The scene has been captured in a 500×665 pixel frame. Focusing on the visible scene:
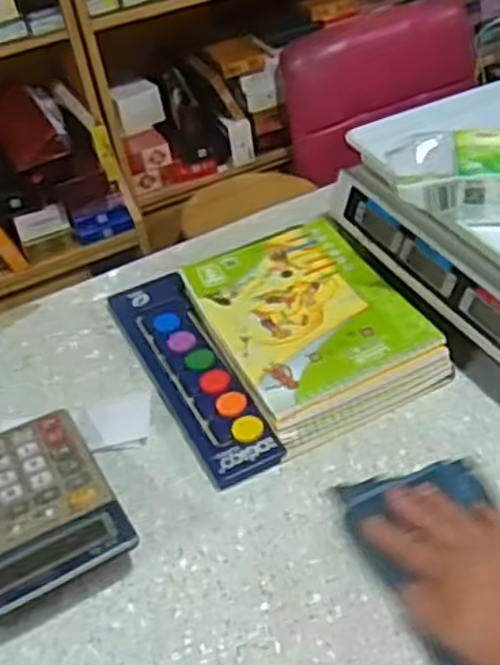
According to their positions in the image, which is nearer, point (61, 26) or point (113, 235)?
point (61, 26)

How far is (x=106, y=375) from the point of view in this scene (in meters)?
0.74

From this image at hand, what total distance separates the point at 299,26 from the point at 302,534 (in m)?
1.32

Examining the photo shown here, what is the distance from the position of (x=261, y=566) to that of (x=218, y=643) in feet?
0.21

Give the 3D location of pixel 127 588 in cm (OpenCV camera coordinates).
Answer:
(-8.9, 18.8, 56.5)

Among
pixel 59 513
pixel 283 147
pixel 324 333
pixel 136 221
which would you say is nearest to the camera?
pixel 59 513

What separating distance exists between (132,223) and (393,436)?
103.3cm

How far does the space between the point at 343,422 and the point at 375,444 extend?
0.03m

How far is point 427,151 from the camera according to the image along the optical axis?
0.64 meters

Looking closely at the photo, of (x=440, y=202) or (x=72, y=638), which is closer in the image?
(x=72, y=638)

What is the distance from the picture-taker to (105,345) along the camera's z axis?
777mm

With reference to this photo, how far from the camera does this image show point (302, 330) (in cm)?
70.5

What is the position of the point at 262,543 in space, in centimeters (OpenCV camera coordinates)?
(1.0, 15.9, 57.5)

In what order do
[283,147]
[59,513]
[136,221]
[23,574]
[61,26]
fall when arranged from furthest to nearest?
[283,147], [136,221], [61,26], [59,513], [23,574]

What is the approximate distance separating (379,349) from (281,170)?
1.16m

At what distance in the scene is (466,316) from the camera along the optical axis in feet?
2.15

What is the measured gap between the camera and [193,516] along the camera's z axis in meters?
0.60

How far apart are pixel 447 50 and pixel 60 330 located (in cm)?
131.6

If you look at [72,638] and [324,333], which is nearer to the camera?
[72,638]

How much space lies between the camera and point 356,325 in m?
0.70

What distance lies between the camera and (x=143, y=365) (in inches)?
29.12

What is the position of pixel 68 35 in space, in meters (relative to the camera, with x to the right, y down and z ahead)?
(-0.312, -0.515, 1.412)

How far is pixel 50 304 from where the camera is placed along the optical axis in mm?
842
